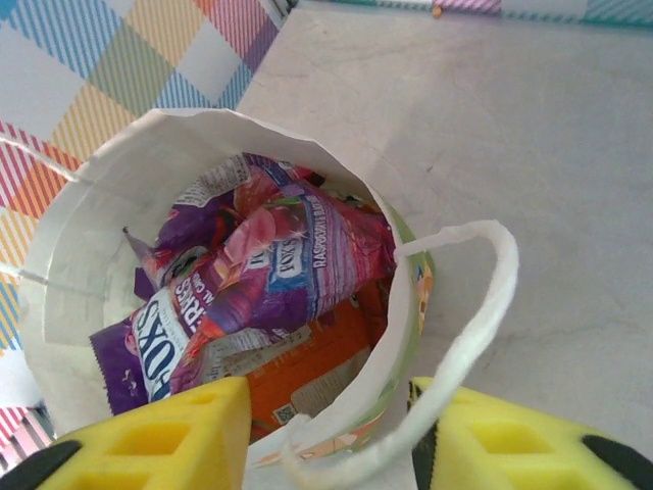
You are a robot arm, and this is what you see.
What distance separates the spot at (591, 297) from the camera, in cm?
~33.5 centimeters
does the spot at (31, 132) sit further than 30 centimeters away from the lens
Yes
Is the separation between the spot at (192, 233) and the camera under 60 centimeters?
Yes
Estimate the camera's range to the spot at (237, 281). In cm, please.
~16.5 centimeters
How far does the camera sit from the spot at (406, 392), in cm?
~37.1 centimeters
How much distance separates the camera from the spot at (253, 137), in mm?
~239 millimeters
